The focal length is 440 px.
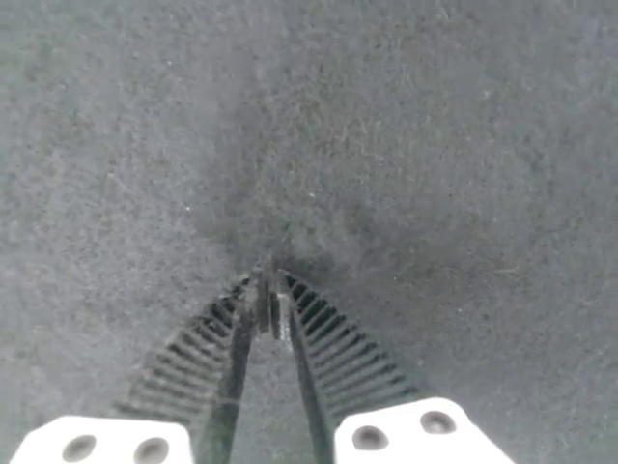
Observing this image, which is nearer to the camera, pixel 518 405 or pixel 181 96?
pixel 181 96

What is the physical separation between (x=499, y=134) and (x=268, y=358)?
93 millimetres

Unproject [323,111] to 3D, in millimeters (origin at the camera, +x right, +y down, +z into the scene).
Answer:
(5, -31, 120)

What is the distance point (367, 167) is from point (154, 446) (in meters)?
0.085

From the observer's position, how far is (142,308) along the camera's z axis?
0.131 meters

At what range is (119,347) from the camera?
0.437ft

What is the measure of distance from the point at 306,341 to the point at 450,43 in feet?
0.282

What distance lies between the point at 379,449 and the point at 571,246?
9.3 centimetres

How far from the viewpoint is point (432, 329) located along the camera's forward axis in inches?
5.30

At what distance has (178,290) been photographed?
0.130m

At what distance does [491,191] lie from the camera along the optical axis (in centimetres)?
12.6

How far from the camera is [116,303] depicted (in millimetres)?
130

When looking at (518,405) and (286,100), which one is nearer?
(286,100)

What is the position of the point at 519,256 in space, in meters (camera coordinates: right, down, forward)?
(0.064, 0.009, 0.130)

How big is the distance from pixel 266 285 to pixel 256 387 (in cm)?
3.4

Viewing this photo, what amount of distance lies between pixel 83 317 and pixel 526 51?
0.478ft

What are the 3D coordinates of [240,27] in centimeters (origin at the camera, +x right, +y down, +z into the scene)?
(-1.6, -5.2, 11.5)

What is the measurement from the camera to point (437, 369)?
0.137 m

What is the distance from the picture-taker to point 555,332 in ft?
0.444

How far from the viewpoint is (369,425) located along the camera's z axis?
0.244 ft

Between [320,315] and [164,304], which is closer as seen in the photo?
[320,315]
